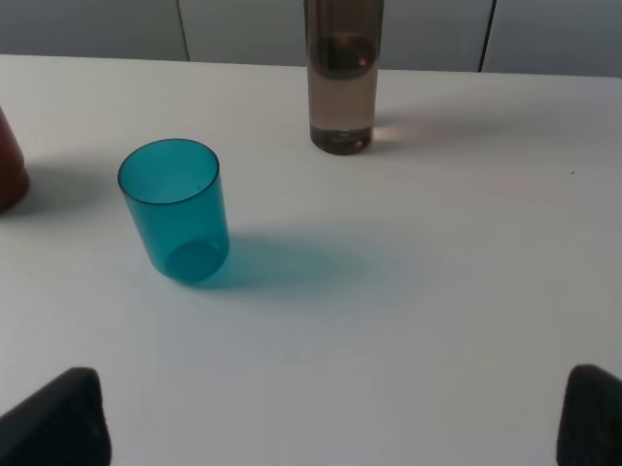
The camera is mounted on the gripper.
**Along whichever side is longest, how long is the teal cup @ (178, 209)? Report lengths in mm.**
111 mm.

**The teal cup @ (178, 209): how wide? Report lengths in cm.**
6.4 cm.

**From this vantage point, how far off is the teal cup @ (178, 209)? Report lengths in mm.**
396 mm.

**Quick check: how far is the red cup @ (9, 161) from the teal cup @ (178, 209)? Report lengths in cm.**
20.2 cm.

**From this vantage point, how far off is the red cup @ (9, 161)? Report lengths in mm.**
504 mm.

